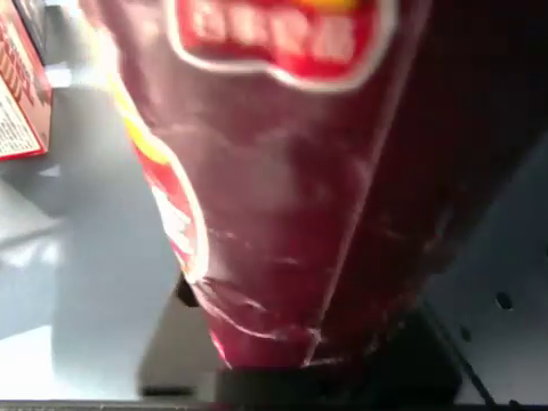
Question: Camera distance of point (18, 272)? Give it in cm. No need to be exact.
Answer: The depth is 23 cm.

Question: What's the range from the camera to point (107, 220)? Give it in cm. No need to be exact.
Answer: Roughly 26 cm from the viewpoint.

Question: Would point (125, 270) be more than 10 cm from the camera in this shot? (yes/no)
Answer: Yes

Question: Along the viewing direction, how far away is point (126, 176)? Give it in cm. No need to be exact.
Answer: 29 cm, roughly.

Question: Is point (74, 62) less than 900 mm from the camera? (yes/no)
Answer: Yes

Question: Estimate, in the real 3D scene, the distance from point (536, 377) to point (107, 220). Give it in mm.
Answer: It comes to 247 mm.

